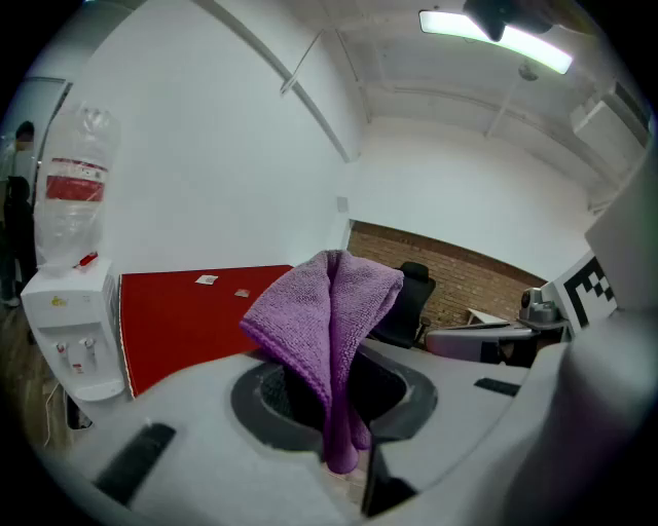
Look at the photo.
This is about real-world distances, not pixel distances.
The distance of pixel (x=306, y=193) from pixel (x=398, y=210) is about 3.8 ft.
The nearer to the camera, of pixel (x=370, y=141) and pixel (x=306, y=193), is pixel (x=306, y=193).
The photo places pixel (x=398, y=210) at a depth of 5.9 ft.
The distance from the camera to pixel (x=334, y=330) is 0.3 ft.
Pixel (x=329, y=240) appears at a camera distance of 6.8 ft.
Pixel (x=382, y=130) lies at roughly 6.0 ft from the camera.
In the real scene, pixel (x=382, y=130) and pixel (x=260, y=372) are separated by 9.2 ft, point to point.
